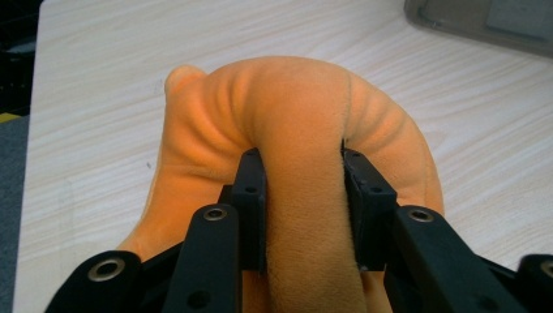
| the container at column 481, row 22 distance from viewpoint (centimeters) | 26.4 |
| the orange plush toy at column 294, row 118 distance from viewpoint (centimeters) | 9.2 |
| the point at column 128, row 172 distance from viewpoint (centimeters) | 20.8 |
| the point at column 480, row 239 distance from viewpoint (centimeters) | 16.9 |
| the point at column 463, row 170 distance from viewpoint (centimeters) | 19.2 |
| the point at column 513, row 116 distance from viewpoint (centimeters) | 21.2 |
